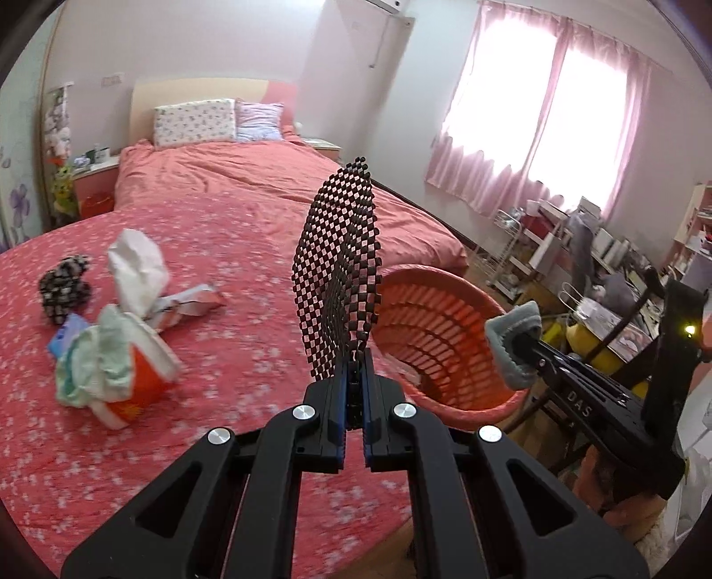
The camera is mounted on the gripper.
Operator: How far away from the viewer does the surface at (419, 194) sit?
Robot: 9.0 ft
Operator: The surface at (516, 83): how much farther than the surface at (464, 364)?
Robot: 3.6 ft
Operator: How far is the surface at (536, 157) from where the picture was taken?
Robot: 5.6 ft
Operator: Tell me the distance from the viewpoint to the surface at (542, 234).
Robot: 5.3 ft
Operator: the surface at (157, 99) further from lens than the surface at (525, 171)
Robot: No
